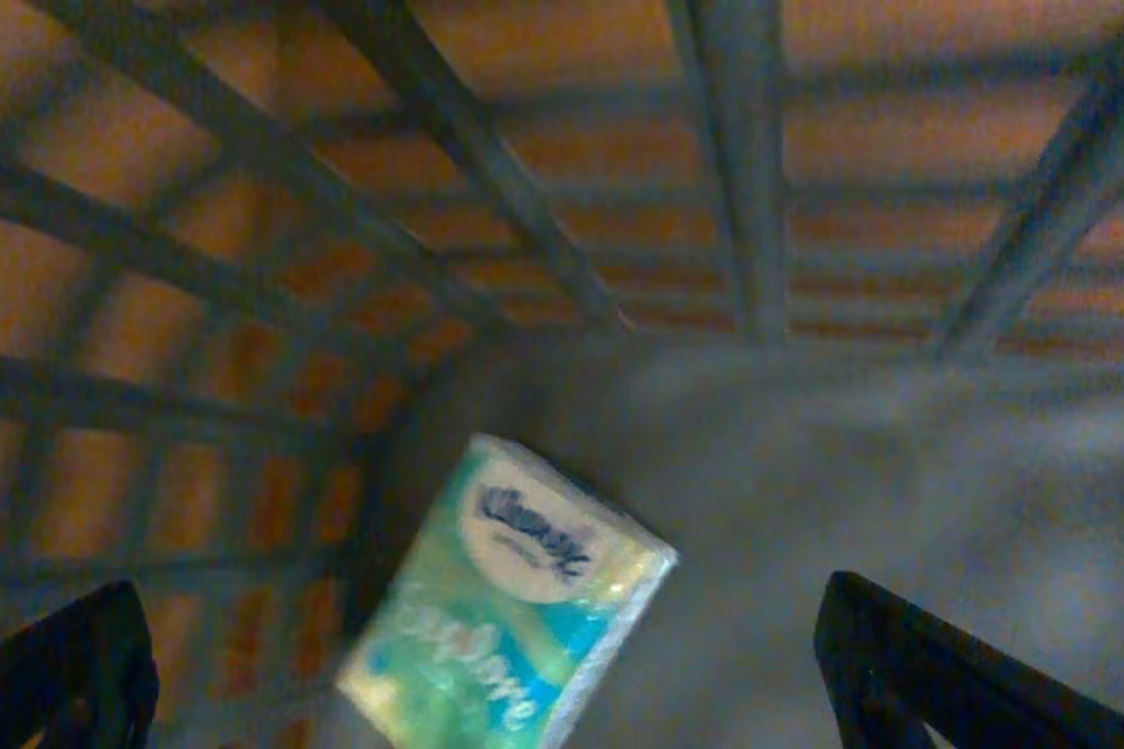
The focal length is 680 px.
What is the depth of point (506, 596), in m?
0.150
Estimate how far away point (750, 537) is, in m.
0.152
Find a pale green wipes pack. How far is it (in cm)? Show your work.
Location: (533, 569)
Edge pixels: (404, 562), (595, 682)
Span in the image = √((595 - 404)² + (682 - 562)²) = 226 px
True span ≈ 5.1 cm
Depth = focal length · true span / span in the image = 680 · 5.1 / 226 = 15.3 cm
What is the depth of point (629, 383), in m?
0.168
